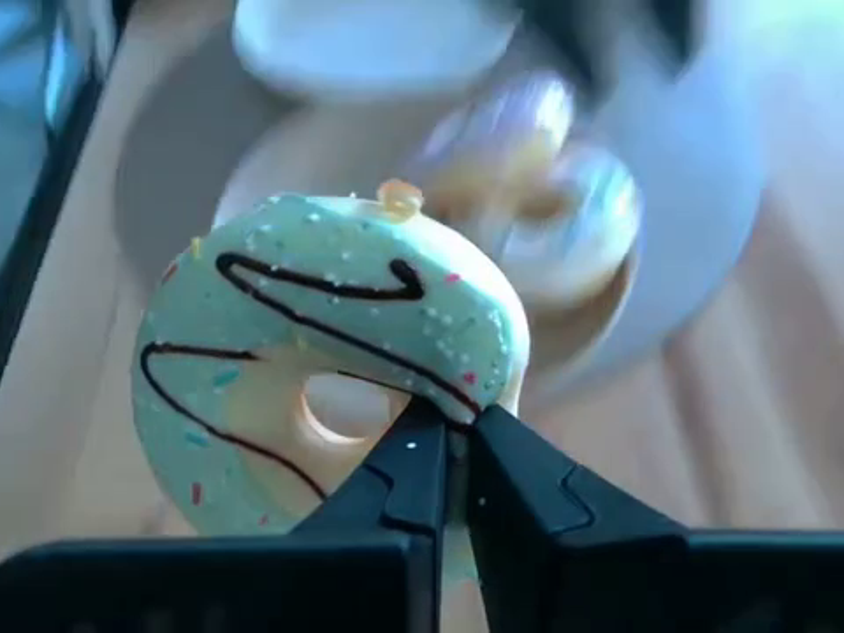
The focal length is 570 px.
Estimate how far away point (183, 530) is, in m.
0.235
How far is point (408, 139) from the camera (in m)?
0.326
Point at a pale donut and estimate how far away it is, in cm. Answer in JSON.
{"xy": [329, 287], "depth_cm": 9.6}
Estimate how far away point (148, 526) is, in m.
0.238
